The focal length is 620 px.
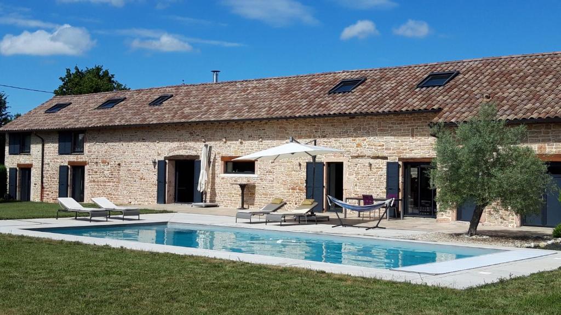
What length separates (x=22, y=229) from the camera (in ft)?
41.4

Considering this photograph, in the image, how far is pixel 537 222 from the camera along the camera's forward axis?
15.2 m

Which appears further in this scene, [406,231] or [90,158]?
[90,158]

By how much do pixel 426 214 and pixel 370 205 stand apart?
14.6 ft

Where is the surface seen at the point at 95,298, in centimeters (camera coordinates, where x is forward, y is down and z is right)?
(601, 137, -179)

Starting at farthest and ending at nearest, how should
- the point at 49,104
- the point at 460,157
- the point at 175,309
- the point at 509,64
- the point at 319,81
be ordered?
the point at 49,104 > the point at 319,81 > the point at 509,64 > the point at 460,157 > the point at 175,309

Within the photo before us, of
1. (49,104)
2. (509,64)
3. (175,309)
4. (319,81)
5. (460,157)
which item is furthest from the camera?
(49,104)

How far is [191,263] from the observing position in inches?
326

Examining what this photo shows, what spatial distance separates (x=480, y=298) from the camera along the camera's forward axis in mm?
6234

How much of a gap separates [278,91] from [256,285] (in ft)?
51.7

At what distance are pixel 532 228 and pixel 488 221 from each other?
1.13 meters

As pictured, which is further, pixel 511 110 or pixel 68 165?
pixel 68 165

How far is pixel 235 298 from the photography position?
6.16m

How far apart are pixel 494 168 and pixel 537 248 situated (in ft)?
6.45

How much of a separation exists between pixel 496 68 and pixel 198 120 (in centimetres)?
969

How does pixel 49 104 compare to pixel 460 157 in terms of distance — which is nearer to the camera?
pixel 460 157

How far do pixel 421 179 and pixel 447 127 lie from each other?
79.3 inches

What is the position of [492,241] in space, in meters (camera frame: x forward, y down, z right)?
(11.89, 1.62, 4.05)

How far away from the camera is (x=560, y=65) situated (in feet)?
56.1

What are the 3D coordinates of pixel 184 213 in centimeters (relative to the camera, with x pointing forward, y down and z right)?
(1920, 172, -295)

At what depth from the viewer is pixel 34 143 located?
1056 inches

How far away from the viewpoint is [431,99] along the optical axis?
17203 mm

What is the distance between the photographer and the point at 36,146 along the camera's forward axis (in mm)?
26734
